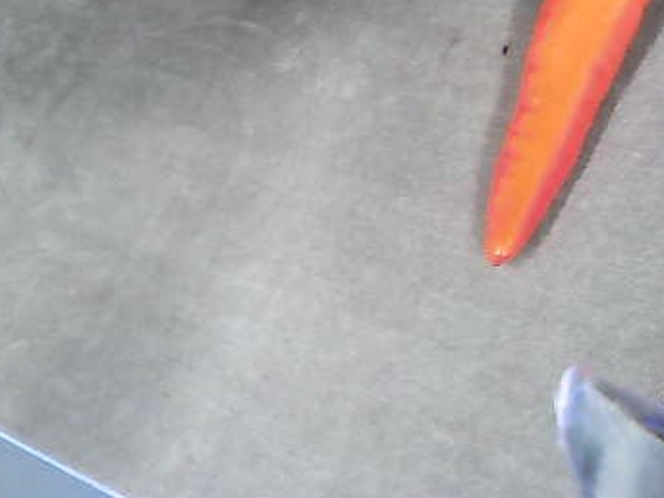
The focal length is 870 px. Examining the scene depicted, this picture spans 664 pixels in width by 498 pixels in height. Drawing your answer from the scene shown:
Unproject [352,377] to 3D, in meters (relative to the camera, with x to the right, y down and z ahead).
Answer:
(0.009, 0.056, 0.379)

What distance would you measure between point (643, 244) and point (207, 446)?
8.02 inches

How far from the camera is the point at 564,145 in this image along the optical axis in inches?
14.14

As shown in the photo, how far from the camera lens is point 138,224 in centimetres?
43.8

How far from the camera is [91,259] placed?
440mm

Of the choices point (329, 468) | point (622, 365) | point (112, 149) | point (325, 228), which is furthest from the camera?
point (112, 149)

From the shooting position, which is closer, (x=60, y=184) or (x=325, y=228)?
(x=325, y=228)

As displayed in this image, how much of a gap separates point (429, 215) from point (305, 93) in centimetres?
9.3

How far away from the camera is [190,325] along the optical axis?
1.348 feet

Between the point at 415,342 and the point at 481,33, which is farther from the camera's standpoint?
the point at 481,33

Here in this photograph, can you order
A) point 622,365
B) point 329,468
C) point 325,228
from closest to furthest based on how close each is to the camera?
point 622,365 → point 329,468 → point 325,228

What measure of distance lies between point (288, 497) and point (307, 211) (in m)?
0.129

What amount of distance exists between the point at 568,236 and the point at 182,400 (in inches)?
7.31

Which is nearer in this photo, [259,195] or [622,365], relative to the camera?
[622,365]

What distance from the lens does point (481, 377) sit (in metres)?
0.363

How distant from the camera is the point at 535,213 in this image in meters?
0.362

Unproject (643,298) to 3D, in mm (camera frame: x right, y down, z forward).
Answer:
(122, 19, 353)

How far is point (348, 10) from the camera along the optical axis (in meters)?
0.440

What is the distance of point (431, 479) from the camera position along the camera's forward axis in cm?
35.6

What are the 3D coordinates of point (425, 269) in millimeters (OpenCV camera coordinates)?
(41, 9, 385)

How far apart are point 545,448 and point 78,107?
301 millimetres

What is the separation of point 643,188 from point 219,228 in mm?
191

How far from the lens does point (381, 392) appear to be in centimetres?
37.3
